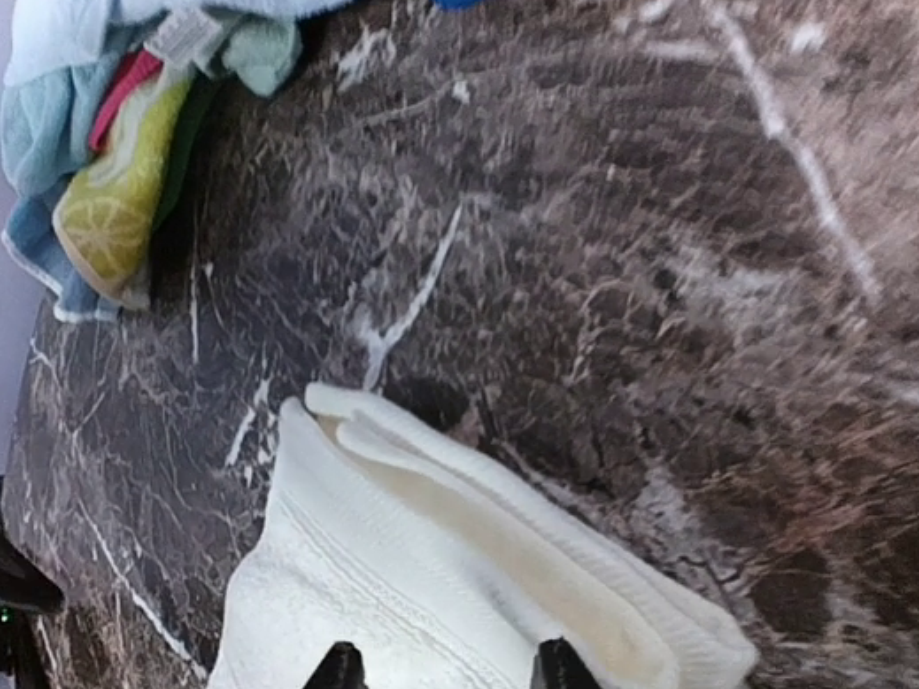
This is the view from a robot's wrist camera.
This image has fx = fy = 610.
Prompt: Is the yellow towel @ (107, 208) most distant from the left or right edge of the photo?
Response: right

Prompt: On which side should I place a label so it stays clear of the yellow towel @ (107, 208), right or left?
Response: right

